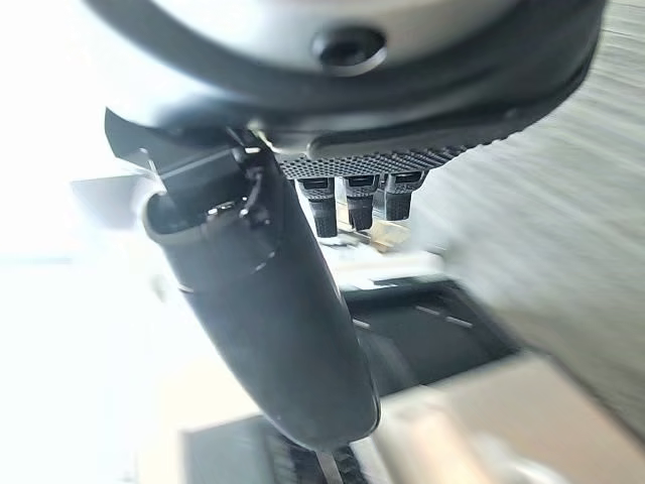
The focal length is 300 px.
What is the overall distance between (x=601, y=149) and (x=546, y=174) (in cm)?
9.7

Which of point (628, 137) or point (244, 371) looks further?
point (628, 137)

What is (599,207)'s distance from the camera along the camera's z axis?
563 mm

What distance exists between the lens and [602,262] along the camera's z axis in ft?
1.855

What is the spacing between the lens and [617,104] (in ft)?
1.712

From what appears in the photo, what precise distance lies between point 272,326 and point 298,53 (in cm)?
5.2

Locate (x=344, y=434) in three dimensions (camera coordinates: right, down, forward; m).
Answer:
(0.007, 0.055, 0.092)

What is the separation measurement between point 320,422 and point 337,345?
0.025 m

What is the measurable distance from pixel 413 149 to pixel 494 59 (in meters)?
0.022

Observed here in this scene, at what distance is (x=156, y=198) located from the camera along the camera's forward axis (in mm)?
61

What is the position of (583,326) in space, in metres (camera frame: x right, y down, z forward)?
(0.520, 0.146, 0.602)

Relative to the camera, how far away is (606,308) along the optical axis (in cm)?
56.6

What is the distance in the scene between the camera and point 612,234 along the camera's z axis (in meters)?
0.549

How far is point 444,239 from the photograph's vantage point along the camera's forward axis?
0.897 m

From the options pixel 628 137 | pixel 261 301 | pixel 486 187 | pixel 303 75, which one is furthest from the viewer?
pixel 486 187

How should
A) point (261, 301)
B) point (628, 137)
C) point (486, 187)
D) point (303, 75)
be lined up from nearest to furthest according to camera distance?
1. point (303, 75)
2. point (261, 301)
3. point (628, 137)
4. point (486, 187)

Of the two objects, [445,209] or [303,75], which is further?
[445,209]

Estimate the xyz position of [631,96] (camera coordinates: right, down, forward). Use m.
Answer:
(0.525, -0.264, 0.503)

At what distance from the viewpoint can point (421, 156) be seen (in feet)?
0.246

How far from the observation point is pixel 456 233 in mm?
860

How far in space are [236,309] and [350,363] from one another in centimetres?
3.9

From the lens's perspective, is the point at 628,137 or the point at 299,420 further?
the point at 628,137
